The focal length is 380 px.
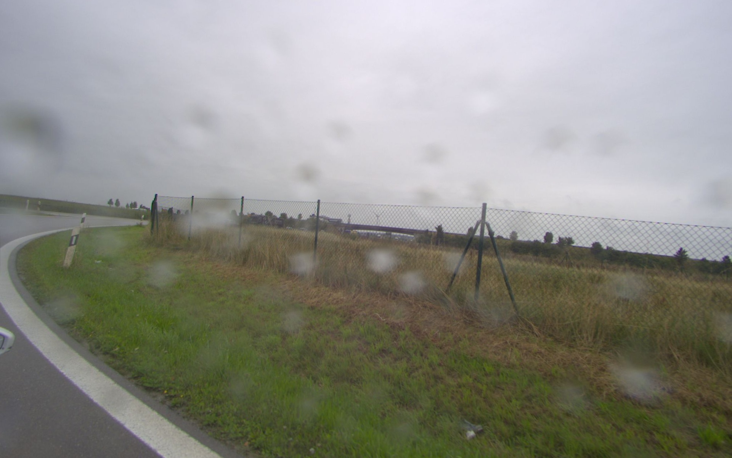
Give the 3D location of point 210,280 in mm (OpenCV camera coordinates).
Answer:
(-3452, 863, 8266)

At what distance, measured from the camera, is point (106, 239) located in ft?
53.7

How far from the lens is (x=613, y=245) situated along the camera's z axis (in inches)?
203

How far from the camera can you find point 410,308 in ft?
20.5

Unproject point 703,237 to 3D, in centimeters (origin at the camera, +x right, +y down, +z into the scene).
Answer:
(414, -2, 464)

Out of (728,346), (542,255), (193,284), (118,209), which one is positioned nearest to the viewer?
(728,346)

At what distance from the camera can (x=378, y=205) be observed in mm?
6906

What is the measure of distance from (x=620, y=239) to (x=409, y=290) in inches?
123

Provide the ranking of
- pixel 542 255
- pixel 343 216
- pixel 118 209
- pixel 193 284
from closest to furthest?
pixel 343 216 < pixel 193 284 < pixel 542 255 < pixel 118 209

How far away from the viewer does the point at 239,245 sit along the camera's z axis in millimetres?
9955

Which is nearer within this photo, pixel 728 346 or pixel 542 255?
pixel 728 346

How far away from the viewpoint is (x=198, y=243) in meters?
11.3

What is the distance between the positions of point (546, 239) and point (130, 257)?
11038 mm

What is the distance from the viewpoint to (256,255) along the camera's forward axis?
30.7 feet

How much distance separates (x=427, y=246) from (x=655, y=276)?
85.5ft

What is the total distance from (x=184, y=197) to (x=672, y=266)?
131 feet

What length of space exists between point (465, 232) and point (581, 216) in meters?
1.58

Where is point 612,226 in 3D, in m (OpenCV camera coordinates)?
(3.22, -0.17, 4.96)

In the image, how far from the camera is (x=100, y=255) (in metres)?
11.8

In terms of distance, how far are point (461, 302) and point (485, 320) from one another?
1.45 ft

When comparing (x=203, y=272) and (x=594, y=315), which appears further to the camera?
(x=203, y=272)

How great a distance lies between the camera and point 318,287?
748cm

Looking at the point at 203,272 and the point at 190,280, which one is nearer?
the point at 190,280
